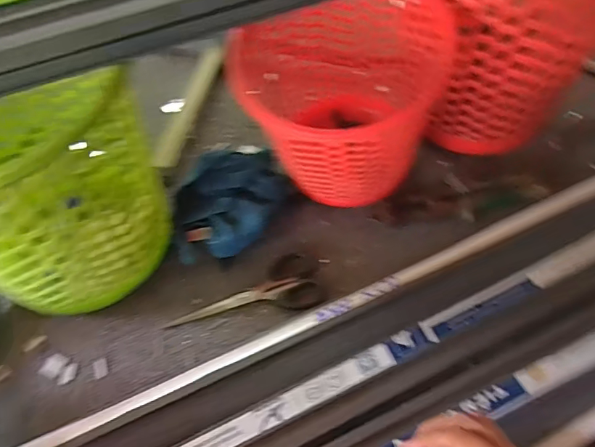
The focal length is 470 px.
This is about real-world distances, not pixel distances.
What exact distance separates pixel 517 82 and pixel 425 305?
247 mm

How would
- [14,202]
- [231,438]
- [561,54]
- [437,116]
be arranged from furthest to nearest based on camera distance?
[437,116] > [561,54] > [231,438] > [14,202]

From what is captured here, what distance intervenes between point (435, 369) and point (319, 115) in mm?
327

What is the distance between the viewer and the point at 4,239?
34.7 centimetres

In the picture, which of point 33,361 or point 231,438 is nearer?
point 231,438

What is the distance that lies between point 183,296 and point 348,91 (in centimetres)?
31.0

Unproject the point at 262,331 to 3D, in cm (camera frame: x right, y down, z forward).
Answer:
(-3.5, 10.8, 47.0)

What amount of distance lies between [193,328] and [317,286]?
5.43 inches

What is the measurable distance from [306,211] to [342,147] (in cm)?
16.7

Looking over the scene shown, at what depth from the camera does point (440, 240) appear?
52.9cm

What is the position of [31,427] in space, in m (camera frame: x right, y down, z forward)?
(-0.258, 0.198, 0.452)

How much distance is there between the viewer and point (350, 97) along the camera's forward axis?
1.891 ft

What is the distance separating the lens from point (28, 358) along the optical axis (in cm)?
47.8

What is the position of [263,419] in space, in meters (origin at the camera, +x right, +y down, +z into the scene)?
(-0.030, 0.173, 0.414)

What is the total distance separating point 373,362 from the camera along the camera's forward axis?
438mm

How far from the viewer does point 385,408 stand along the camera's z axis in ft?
1.374

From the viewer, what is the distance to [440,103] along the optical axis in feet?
1.701

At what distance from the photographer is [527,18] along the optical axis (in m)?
0.421

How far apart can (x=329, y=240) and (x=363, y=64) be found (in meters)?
0.205

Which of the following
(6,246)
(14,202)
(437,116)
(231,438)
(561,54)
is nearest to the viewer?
(14,202)

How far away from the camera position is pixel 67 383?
46.4 cm
